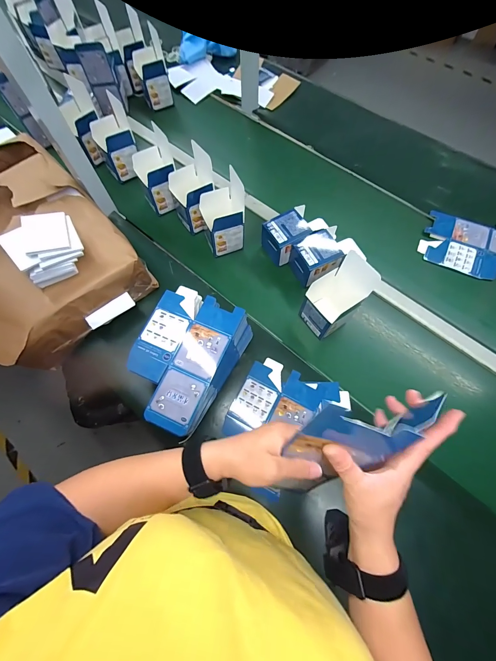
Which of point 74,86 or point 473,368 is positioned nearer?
point 473,368

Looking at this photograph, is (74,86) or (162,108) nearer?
(74,86)

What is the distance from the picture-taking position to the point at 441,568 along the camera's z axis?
1.566 ft

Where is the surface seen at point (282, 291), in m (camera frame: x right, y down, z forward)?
(0.086, -0.095, 0.684)

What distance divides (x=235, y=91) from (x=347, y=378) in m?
0.97

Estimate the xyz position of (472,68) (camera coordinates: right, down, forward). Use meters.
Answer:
(1.460, -1.704, 1.808)

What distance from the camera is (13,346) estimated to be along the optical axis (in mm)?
501

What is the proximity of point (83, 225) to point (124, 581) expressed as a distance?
66.1cm

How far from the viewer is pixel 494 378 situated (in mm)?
595

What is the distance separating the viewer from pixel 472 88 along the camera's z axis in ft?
6.07

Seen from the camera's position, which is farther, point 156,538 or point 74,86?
point 74,86

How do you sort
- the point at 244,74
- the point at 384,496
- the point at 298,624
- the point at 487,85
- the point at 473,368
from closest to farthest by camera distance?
the point at 298,624, the point at 384,496, the point at 473,368, the point at 244,74, the point at 487,85

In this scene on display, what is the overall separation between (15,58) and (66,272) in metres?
0.33

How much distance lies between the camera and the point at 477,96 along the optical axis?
185.9cm

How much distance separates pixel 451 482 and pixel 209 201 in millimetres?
753

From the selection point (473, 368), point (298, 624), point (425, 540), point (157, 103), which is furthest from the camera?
point (157, 103)

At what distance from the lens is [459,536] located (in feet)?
1.60

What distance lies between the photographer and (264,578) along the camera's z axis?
0.22 m

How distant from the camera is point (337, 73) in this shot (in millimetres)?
1829

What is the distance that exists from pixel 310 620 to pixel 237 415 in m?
0.38

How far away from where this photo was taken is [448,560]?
47.9 centimetres

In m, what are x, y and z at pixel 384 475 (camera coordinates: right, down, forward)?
(0.127, 0.136, 0.259)

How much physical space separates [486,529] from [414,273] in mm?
528
